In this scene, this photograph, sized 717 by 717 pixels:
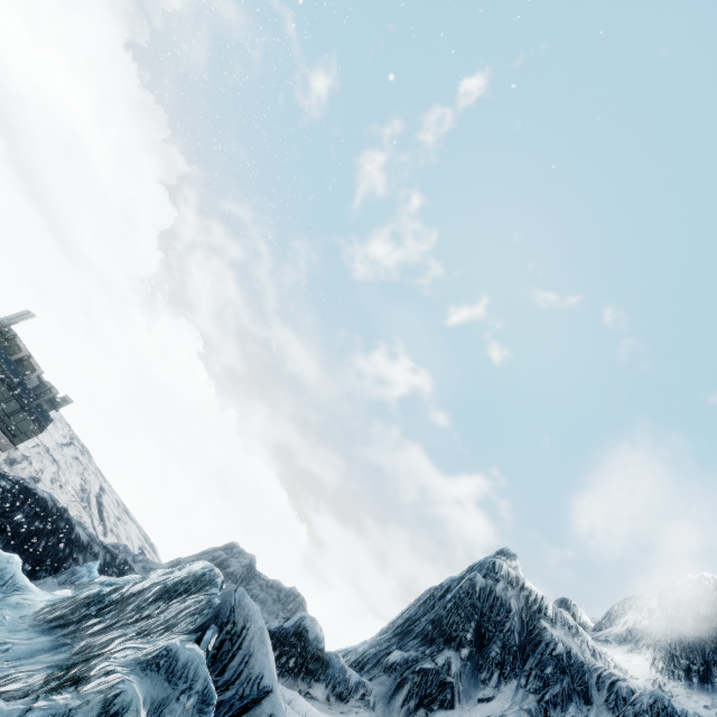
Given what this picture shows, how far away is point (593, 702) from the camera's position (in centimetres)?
1563

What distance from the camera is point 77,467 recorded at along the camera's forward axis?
4544 cm

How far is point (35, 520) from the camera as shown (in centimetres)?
1836

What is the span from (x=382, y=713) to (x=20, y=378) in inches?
1227

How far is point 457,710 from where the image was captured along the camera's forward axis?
46.1ft

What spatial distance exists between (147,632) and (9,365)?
101 feet

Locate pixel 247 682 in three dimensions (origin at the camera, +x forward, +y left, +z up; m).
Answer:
(4.55, 1.42, -4.12)

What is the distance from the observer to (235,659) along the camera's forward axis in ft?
15.8

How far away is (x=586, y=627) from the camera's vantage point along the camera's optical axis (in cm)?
3016

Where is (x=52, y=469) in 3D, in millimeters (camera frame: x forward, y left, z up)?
(36562, 31250, -11369)

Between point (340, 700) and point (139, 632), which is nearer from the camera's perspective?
point (139, 632)

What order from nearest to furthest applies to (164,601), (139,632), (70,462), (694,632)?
1. (139,632)
2. (164,601)
3. (694,632)
4. (70,462)

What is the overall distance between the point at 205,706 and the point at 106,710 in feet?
4.16

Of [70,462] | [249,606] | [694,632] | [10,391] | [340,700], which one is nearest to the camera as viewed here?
[249,606]

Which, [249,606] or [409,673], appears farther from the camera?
[409,673]

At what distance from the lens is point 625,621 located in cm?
2597

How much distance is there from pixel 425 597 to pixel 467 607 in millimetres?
3228

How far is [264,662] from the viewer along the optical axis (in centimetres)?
500

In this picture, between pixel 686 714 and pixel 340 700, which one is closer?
pixel 340 700

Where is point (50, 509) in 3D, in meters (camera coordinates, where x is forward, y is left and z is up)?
(19.44, 16.67, -8.17)

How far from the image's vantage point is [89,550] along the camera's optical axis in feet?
74.1

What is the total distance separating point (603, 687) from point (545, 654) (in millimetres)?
3135

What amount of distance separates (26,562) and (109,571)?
24.3 feet
